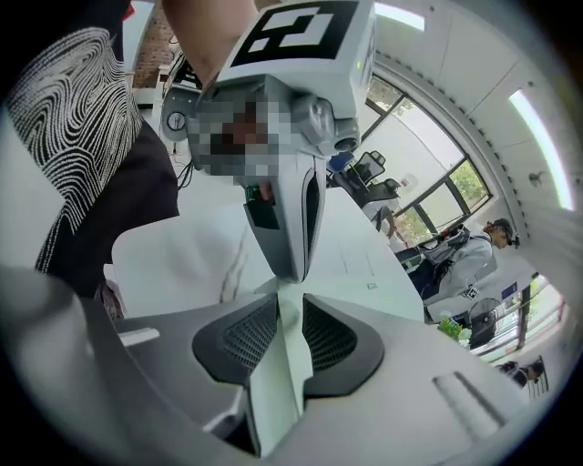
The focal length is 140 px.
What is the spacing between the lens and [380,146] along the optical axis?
2.298 metres

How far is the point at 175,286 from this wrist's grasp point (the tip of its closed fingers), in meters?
0.112

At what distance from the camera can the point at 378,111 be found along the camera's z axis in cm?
205.3

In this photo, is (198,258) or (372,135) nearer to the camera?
(198,258)

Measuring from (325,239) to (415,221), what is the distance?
10.441 ft

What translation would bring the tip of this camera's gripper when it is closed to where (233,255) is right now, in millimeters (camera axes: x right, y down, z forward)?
(-68, -18, 60)

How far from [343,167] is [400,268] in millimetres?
2006

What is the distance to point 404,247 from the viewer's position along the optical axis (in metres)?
2.177

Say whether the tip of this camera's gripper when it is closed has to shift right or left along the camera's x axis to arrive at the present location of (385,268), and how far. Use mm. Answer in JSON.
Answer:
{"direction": "right", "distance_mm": 326}

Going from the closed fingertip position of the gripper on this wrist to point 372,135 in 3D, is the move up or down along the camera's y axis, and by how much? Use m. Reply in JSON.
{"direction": "up", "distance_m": 1.992}

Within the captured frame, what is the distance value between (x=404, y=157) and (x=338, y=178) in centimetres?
168.7

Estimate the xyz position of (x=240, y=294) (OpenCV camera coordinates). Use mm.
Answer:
(-60, 77, 144)

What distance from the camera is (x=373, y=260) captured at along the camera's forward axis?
14.94 inches

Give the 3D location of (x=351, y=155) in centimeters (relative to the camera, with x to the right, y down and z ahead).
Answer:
(94.8, -116.4, 196.0)

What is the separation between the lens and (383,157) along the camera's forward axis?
2.116 metres

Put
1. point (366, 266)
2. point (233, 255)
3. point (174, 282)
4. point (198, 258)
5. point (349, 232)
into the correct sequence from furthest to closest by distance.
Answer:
point (349, 232) > point (366, 266) > point (233, 255) > point (198, 258) > point (174, 282)

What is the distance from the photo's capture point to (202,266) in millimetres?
137

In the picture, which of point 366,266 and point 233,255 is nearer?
point 233,255

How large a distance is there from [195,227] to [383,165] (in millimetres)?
3259

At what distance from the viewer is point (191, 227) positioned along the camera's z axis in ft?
0.497

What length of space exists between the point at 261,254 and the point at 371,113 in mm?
3586

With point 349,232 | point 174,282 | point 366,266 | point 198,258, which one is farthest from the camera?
point 349,232

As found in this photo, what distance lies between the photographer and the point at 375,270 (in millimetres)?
355

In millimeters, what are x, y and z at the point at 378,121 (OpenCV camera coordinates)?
(1779, -2188, 2132)

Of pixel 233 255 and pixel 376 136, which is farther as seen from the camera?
pixel 376 136

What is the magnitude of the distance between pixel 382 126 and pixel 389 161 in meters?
0.749

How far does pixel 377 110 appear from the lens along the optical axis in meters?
2.055
